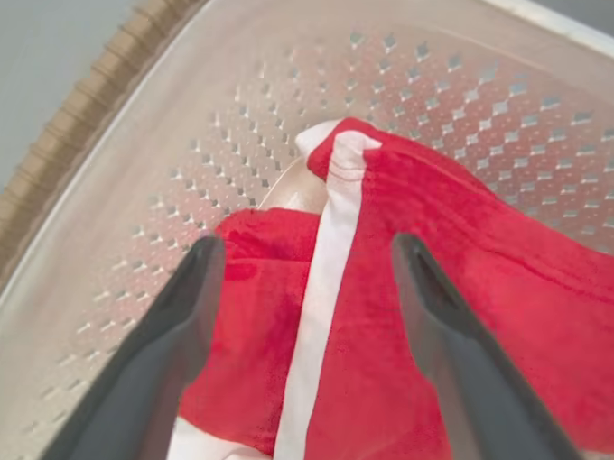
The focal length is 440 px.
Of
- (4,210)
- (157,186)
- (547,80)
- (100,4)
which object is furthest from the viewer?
(100,4)

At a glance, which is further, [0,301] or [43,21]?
[43,21]

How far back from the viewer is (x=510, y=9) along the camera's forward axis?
136mm

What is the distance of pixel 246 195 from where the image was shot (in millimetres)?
231

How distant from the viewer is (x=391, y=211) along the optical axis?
6.86 inches

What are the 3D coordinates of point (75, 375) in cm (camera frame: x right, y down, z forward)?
(-9.5, 6.0, 18.5)

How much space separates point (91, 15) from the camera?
0.285m

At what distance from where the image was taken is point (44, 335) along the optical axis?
0.531ft

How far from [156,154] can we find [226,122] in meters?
0.035

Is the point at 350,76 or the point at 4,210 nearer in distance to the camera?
the point at 4,210

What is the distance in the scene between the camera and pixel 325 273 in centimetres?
16.9

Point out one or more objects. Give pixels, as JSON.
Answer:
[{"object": "clothing", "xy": [520, 312]}]

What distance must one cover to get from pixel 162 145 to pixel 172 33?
0.044 m

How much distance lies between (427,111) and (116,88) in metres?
0.133

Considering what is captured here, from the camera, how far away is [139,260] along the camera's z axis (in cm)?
19.2

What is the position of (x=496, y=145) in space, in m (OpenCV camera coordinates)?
(0.087, -0.039, 0.199)

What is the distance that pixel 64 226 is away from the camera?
0.148 m

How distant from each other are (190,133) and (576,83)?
14.4 centimetres
